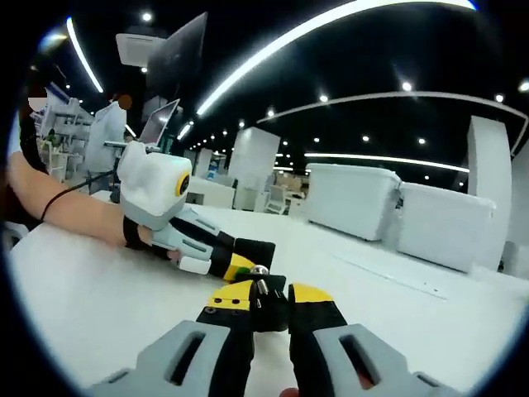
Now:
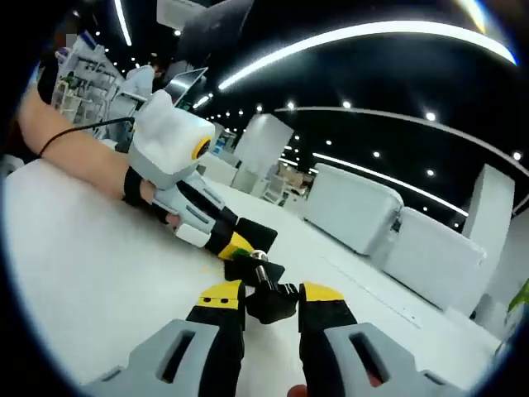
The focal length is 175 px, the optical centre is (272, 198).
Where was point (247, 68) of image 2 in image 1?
[221, 86]
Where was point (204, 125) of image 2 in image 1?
[180, 163]
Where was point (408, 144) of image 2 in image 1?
[393, 119]
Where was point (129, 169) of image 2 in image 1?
[124, 218]
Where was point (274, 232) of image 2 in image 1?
[272, 245]
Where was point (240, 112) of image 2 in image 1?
[225, 132]
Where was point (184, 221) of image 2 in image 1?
[184, 254]
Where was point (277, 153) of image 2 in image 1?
[270, 163]
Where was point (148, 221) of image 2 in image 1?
[153, 260]
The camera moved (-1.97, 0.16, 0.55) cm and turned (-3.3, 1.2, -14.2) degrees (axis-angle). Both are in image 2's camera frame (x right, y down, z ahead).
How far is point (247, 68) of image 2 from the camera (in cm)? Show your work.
In image 1: (221, 86)
Lens distortion: too large to triangulate
Depth by eye ≈ 261.6 cm
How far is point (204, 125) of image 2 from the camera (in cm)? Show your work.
In image 1: (180, 163)
Lens distortion: too large to triangulate
Depth by eye ≈ 14.6 cm
